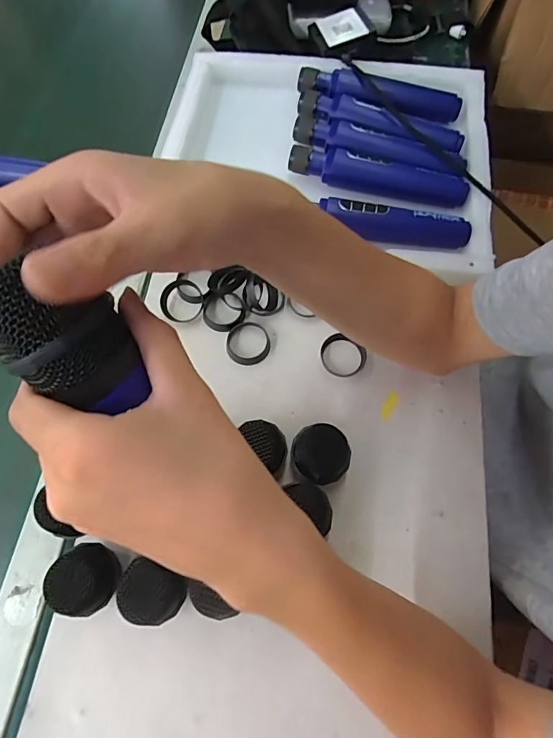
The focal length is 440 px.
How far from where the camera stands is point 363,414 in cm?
41.5

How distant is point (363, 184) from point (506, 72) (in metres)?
0.38

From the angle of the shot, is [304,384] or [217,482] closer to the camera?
[217,482]

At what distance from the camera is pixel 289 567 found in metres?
0.18

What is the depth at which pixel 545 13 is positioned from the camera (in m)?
0.56

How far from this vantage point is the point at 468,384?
419mm

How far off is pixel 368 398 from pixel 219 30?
55.1 cm

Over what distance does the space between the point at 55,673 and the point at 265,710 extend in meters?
0.16

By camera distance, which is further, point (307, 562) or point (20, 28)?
point (20, 28)

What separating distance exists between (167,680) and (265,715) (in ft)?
0.26

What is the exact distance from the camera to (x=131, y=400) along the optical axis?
188 millimetres

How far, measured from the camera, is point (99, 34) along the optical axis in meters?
0.85

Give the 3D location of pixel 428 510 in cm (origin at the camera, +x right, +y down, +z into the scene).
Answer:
(13.1, 12.0, 38.4)

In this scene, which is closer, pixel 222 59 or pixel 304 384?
pixel 304 384

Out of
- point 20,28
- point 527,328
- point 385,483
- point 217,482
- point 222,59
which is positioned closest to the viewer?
point 217,482

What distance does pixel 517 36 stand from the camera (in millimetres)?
584

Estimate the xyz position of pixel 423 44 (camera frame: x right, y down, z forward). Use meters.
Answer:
(0.204, -0.450, 0.576)

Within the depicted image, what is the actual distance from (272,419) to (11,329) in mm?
275

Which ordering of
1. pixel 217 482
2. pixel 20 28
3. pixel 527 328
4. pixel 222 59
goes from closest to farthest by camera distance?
pixel 217 482
pixel 527 328
pixel 222 59
pixel 20 28

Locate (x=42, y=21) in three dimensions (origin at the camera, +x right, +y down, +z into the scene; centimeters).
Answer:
(-46.6, -69.5, 82.8)

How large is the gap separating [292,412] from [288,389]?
2.4 centimetres

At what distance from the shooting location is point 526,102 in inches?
24.95

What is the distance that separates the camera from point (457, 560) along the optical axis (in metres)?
0.37
